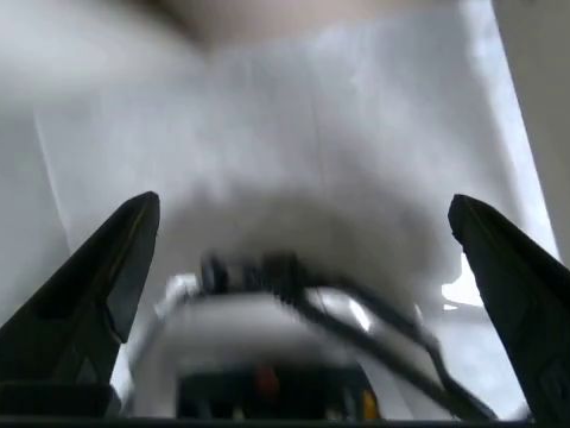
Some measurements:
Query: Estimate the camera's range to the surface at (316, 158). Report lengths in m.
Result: I'd estimate 0.710 m.
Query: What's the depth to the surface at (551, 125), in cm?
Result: Close to 45.8 cm.
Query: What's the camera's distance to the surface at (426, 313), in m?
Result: I'd estimate 0.743 m.
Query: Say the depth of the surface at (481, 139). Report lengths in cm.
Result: The depth is 65.0 cm.
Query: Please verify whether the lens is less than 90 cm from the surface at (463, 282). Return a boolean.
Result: true
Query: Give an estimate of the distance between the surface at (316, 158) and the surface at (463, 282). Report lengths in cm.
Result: Just about 35.6 cm.
